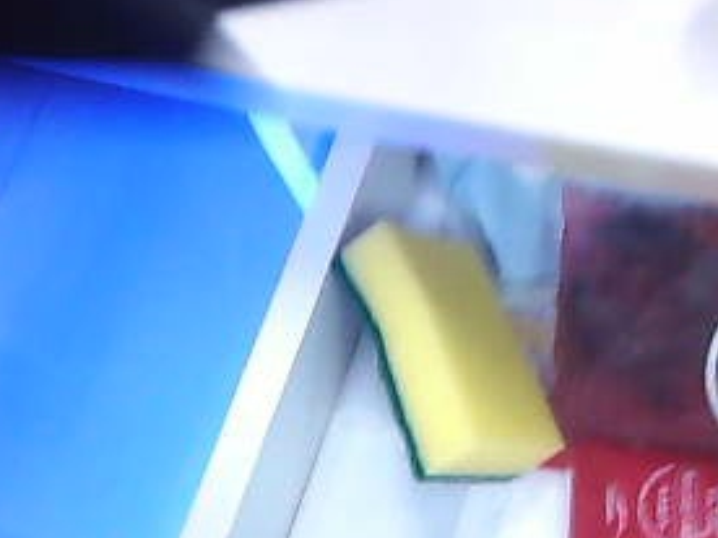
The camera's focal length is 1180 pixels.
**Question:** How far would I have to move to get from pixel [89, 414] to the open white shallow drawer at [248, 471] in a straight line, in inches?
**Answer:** 31in.

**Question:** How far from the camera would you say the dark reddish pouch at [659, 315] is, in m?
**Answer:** 0.48m.

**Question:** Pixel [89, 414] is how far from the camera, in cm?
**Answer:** 121cm.

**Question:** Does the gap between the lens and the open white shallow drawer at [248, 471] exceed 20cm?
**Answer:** Yes.

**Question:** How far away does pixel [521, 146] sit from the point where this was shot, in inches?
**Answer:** 15in.

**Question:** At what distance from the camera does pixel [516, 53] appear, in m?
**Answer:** 0.39m.

